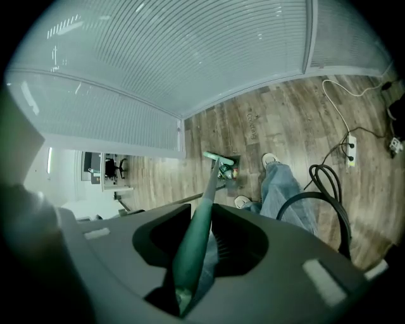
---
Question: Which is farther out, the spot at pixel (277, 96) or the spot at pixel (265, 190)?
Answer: the spot at pixel (277, 96)

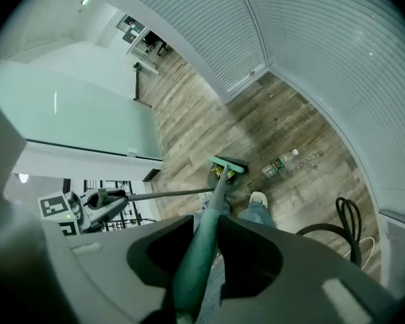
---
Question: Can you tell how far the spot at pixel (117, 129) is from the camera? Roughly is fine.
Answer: about 91 cm

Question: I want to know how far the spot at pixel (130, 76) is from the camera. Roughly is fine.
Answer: about 251 cm

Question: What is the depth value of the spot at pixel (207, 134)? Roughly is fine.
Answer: about 90 cm

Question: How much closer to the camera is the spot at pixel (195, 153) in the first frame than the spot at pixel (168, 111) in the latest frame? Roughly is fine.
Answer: 35 cm

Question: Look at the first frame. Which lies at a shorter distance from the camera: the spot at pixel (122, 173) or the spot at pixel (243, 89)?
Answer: the spot at pixel (243, 89)

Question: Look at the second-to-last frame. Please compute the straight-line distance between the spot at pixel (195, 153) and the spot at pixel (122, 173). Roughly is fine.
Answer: about 341 cm

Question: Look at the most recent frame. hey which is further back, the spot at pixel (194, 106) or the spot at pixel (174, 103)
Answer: the spot at pixel (174, 103)

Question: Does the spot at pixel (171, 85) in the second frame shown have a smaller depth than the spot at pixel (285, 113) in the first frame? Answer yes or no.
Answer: no

